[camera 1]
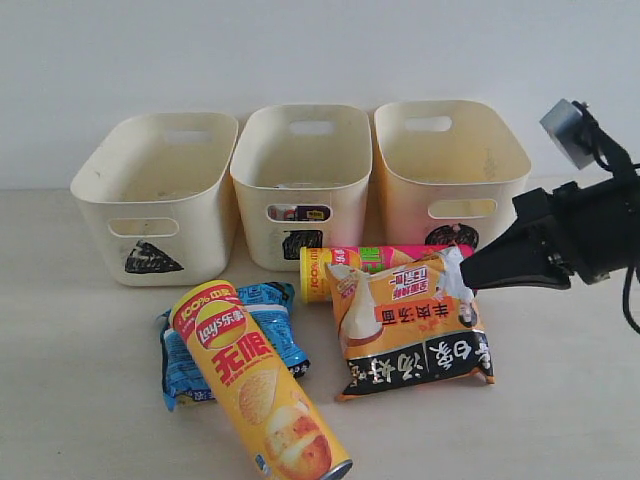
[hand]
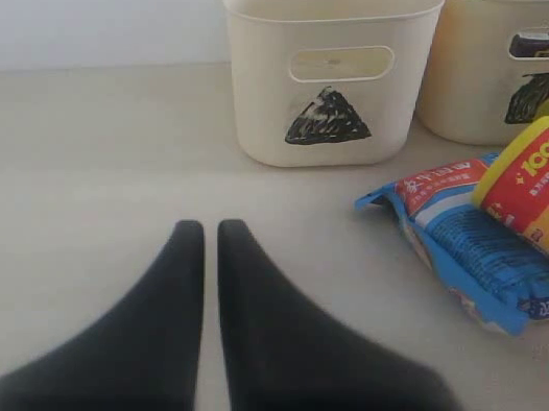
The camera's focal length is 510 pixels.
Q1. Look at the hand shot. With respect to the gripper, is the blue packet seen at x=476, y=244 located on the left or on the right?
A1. right

